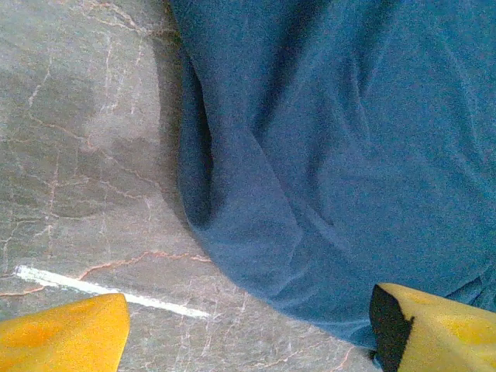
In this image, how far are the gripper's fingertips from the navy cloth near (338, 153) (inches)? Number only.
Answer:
5.9
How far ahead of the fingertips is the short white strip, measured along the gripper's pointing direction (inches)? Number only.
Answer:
1.4
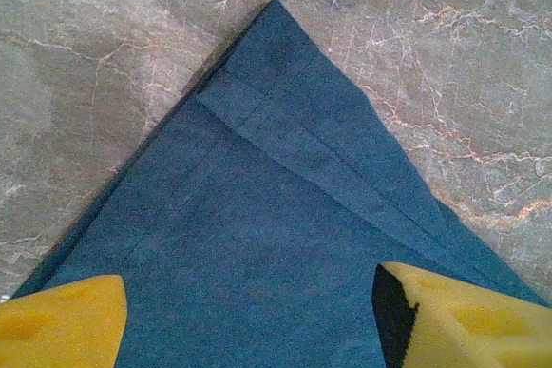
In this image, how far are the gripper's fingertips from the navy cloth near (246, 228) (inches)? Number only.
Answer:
2.5
